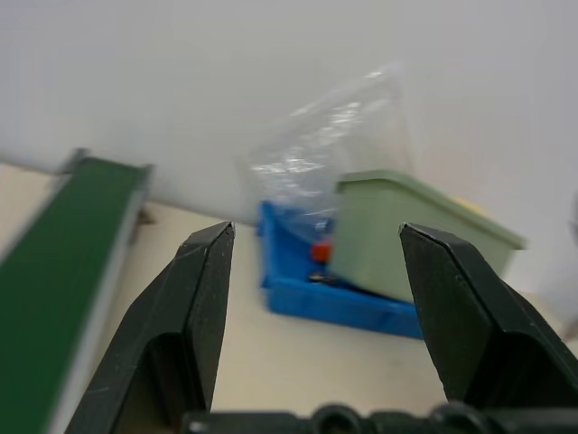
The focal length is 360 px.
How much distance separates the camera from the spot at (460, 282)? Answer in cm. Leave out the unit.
7.1
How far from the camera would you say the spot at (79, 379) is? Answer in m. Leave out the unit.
0.229
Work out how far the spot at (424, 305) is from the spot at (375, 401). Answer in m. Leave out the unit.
0.355
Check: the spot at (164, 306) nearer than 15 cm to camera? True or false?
true
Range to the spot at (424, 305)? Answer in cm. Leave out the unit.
8.9
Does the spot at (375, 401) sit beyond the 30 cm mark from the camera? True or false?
true
